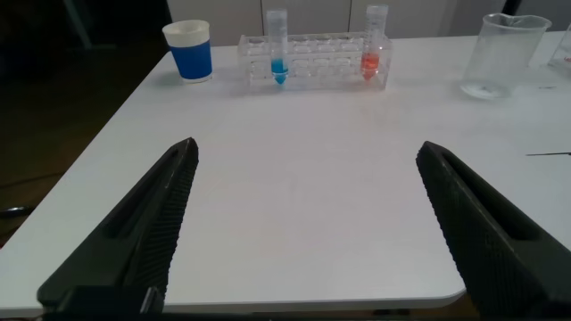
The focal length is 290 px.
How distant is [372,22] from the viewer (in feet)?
1.382

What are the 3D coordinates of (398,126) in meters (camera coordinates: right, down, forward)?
(0.161, -0.046, 0.393)

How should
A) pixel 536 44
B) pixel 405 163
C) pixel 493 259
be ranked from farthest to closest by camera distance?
pixel 536 44 > pixel 405 163 > pixel 493 259

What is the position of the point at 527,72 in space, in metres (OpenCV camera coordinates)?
(0.431, -0.152, 0.499)

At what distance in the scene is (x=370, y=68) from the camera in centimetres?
45.8

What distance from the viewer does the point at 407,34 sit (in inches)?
45.60

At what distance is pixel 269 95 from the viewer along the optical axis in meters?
0.472

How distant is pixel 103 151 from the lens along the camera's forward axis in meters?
0.381

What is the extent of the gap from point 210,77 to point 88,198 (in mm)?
304

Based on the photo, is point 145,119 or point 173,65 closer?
point 145,119

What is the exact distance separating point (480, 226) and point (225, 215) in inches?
9.35

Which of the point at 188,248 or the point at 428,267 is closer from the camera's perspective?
the point at 428,267

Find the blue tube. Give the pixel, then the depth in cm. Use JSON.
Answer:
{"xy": [277, 49], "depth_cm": 44.9}

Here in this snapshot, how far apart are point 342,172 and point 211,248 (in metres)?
0.162

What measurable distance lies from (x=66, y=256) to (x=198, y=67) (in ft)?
1.158

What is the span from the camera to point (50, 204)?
31.1 cm

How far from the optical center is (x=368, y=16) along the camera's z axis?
1.375ft

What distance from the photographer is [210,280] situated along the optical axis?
0.235 m
